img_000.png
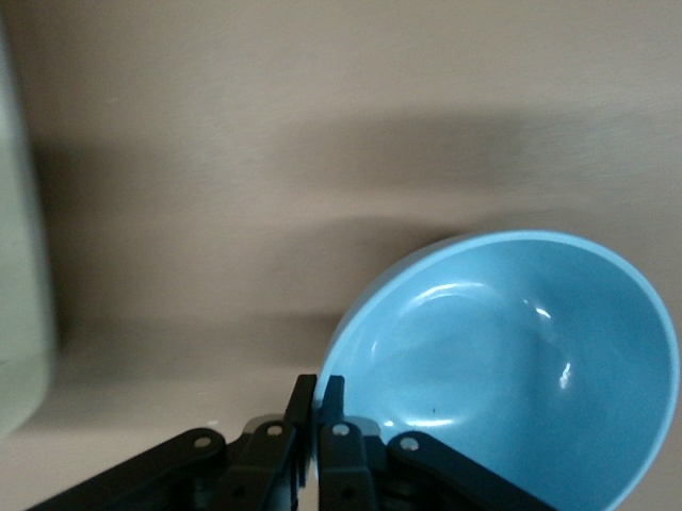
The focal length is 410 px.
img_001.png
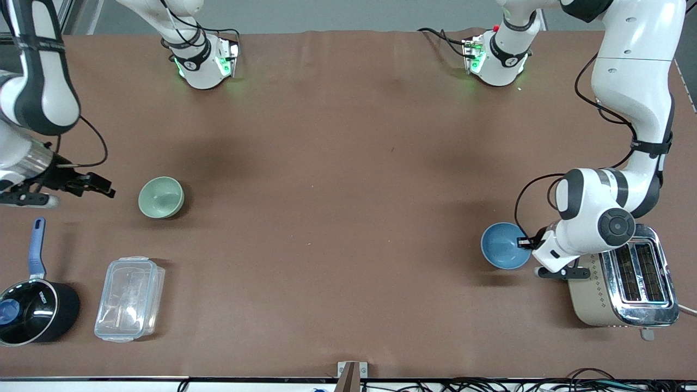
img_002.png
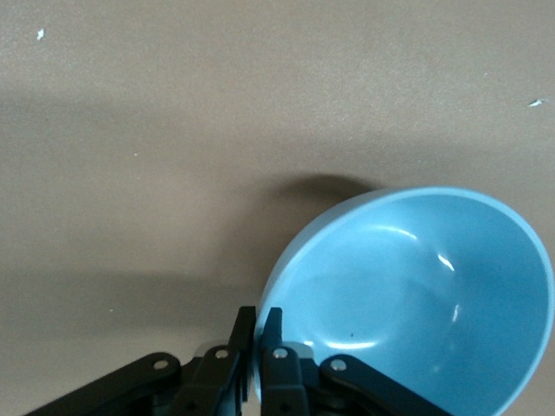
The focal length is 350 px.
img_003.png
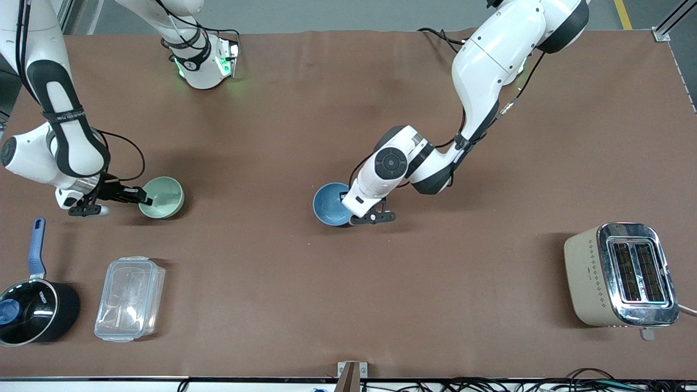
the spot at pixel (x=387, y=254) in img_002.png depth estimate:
179 millimetres.
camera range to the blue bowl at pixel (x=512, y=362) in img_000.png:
185 millimetres.
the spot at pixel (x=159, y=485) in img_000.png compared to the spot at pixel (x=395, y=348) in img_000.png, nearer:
The spot at pixel (x=159, y=485) in img_000.png.
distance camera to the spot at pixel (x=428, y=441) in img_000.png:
111 millimetres.
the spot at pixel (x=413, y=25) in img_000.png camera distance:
167 millimetres.
